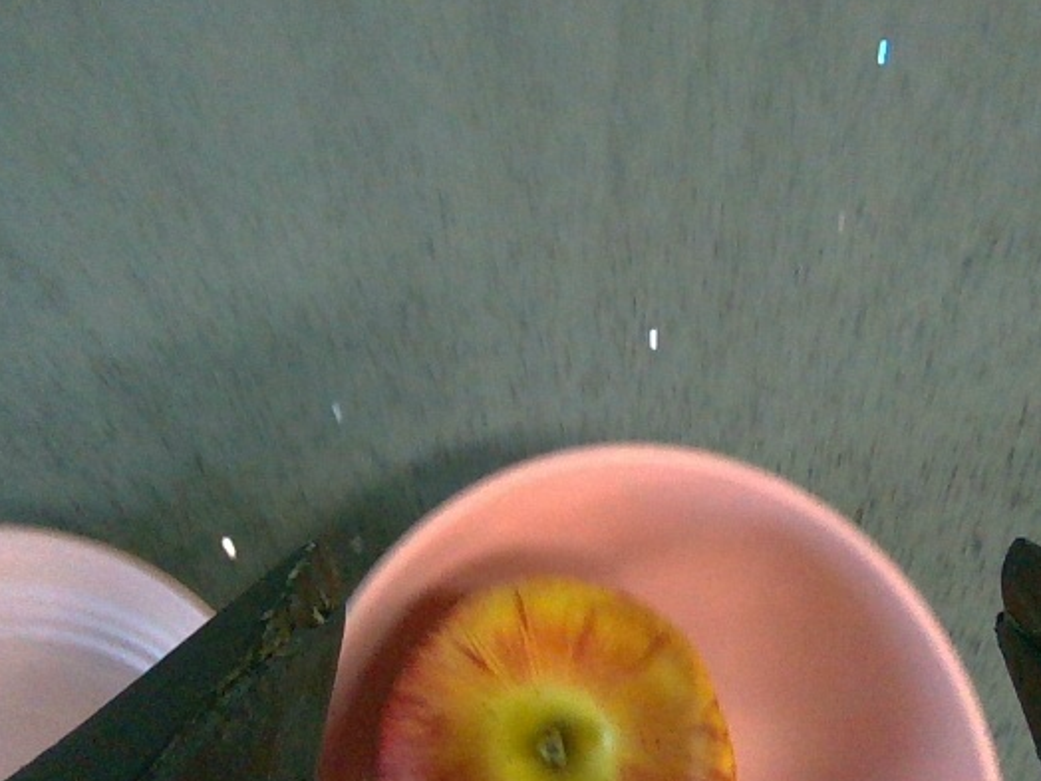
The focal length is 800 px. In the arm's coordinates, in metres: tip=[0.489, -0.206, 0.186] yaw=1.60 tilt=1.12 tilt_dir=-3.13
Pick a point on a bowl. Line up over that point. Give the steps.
Bowl: pixel (845, 632)
Spot straight below the gripper: (615, 663)
Gap right in the image ≈ 0.051 m
Gap up in the image ≈ 0.013 m
Image right, in the arm's axes = (cos(yaw), sin(yaw)) = (cos(1.60), sin(1.60)) = (-0.029, 1.000)
Image up, in the arm's axes = (-sin(yaw), cos(yaw)) = (-1.000, -0.029)
Move = gap right × image right + gap up × image up = 0.051 × (-0.029, 1.000) + 0.013 × (-1.000, -0.029) = (-0.014, 0.051) m
New position = tip + move = (0.489, -0.206) + (-0.014, 0.051) = (0.475, -0.155) m
Distance to move = √((-0.014)² + 0.051²) = 0.053 m
Lined up to begin with (within 0.02 m)? 0.053 ≥ 0.02, so no
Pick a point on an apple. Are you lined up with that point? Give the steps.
Apple: pixel (557, 742)
Spot straight below the gripper: (615, 663)
Gap right in the image ≈ -0.010 m
Gap up in the image ≈ -0.014 m
Image right, in the arm's axes = (cos(yaw), sin(yaw)) = (cos(1.60), sin(1.60)) = (-0.029, 1.000)
Image up, in the arm's axes = (-sin(yaw), cos(yaw)) = (-1.000, -0.029)
Move = gap right × image right + gap up × image up = -0.010 × (-0.029, 1.000) + (-0.014) × (-1.000, -0.029) = (0.014, -0.010) m
New position = tip + move = (0.489, -0.206) + (0.014, -0.010) = (0.503, -0.216) m
Distance to move = √(0.014² + (-0.010)²) = 0.017 m
Lined up (within 0.02 m)? 0.017 < 0.02, so yes
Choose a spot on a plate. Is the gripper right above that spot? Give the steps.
Plate: pixel (26, 644)
Spot straight below the gripper: (615, 663)
Gap right in the image ≈ -0.141 m
Gap up in the image ≈ 0.014 m
Image right, in the arm's axes = (cos(yaw), sin(yaw)) = (cos(1.60), sin(1.60)) = (-0.029, 1.000)
Image up, in the arm's axes = (-sin(yaw), cos(yaw)) = (-1.000, -0.029)
Move = gap right × image right + gap up × image up = -0.141 × (-0.029, 1.000) + 0.014 × (-1.000, -0.029) = (-0.010, -0.141) m
New position = tip + move = (0.489, -0.206) + (-0.010, -0.141) = (0.479, -0.347) m
Distance to move = √((-0.010)² + (-0.141)²) = 0.141 m
Lined up (within 0.02 m)? 0.141 ≥ 0.02, so no
